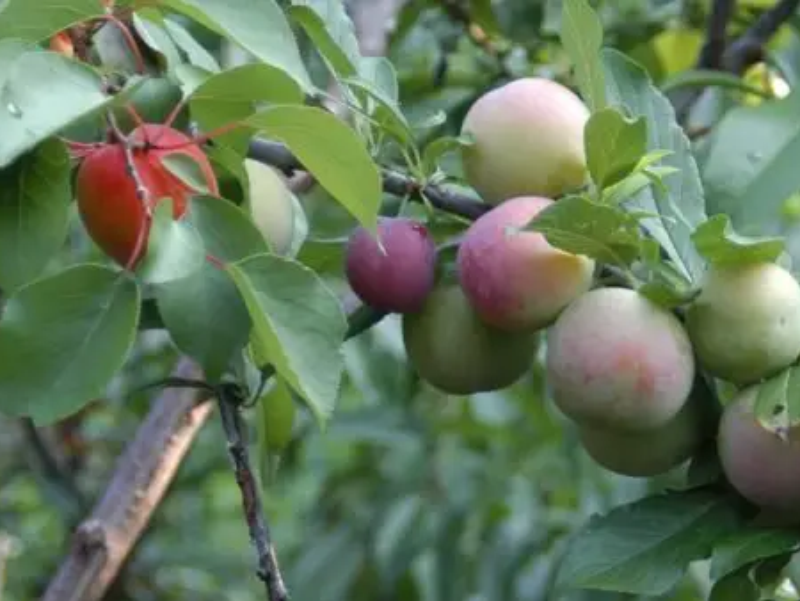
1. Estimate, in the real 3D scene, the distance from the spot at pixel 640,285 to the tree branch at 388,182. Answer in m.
approximately 0.080 meters
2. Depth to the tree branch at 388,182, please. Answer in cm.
approximately 74.9 centimeters
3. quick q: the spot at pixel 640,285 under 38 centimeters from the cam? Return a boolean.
false
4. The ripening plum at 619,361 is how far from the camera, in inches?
approximately 27.7 inches
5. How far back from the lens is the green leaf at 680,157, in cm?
approximately 77.4 centimeters
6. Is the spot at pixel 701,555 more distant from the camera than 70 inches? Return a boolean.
false
